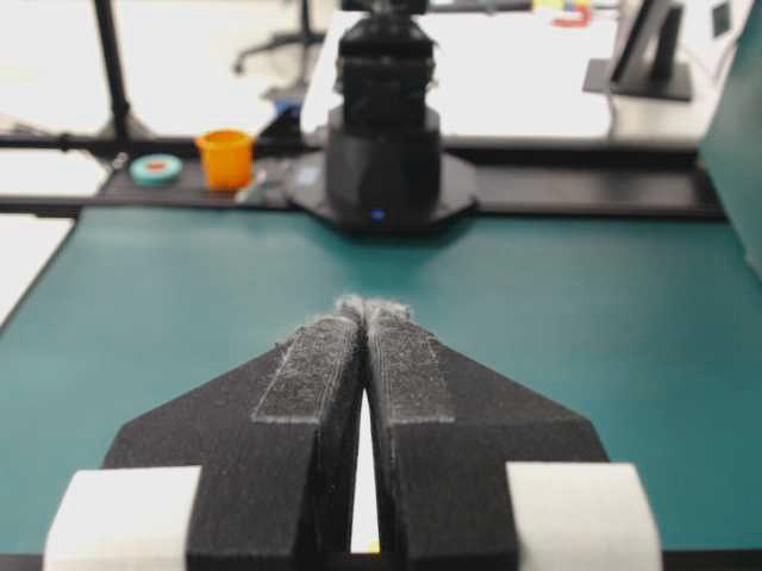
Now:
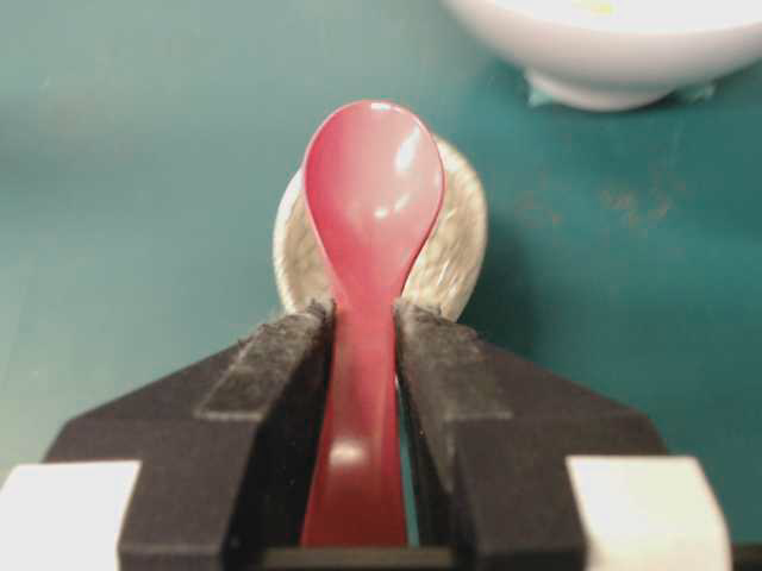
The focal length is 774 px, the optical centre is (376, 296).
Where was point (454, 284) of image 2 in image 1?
out of view
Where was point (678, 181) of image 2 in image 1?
out of view
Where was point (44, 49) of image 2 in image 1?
[17, 524]
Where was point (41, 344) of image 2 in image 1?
out of view
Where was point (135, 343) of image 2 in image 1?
out of view
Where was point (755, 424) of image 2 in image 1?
out of view
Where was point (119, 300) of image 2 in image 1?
out of view
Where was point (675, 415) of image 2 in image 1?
out of view
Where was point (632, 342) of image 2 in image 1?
out of view
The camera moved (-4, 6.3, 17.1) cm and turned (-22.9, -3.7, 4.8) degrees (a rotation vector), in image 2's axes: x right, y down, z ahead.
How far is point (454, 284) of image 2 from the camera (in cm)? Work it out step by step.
In image 1: out of view, so can't triangulate
Depth by eye ≈ 22.1 cm
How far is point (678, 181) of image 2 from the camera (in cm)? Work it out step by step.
In image 1: out of view, so can't triangulate
Depth by eye ≈ 26.2 cm
